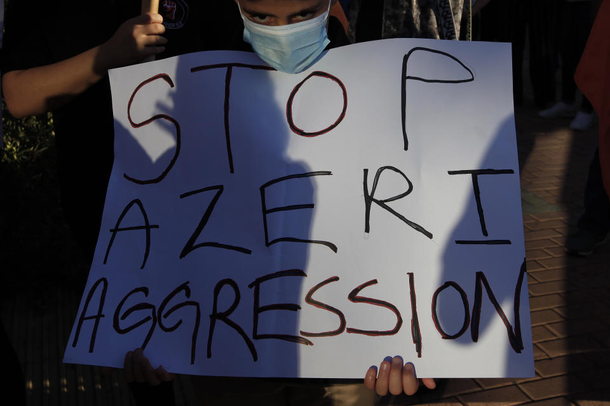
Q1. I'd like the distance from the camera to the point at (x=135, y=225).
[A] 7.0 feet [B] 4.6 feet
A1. B

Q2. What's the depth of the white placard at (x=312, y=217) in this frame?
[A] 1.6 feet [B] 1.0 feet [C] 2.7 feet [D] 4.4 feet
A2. D

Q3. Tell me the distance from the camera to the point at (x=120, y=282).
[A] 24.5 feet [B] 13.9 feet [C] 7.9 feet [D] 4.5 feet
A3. D

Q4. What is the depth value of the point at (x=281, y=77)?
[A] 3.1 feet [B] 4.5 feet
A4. B

